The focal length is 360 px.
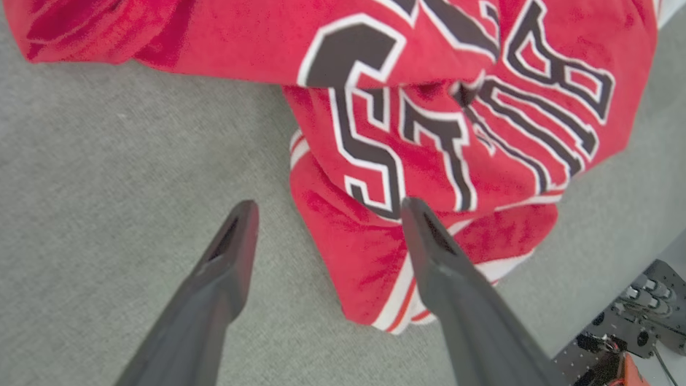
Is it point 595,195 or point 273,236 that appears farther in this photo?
point 595,195

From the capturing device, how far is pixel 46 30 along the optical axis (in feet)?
0.443

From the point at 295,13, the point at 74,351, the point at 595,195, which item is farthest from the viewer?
the point at 595,195

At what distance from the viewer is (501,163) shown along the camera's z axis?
16.9 cm

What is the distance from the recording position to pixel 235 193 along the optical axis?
7.23 inches

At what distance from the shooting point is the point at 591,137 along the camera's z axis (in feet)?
0.613

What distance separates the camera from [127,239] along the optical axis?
17.6 centimetres

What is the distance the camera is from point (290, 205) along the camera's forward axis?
19.0cm

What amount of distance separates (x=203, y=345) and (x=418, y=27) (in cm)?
12.4

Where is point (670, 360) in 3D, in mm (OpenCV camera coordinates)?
(639, 327, 715)

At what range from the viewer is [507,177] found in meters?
0.172

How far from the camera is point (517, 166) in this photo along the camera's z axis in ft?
0.566

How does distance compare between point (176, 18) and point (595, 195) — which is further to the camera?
point (595, 195)

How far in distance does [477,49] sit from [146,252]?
0.183 meters

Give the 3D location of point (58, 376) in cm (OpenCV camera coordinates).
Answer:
(-14.0, 9.1, 17.6)

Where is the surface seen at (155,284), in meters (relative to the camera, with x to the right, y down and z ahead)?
(-0.094, 0.046, 0.180)

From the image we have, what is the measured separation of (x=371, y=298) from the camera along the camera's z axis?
19.7 centimetres

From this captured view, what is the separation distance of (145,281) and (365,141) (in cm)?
12.9

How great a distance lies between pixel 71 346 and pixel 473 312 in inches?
7.78

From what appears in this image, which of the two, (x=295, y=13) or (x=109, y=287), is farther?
(x=109, y=287)

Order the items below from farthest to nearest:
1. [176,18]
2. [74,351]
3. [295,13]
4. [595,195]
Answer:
[595,195], [74,351], [176,18], [295,13]

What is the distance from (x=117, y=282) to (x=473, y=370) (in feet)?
0.573

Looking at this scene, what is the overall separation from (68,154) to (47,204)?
0.026 metres
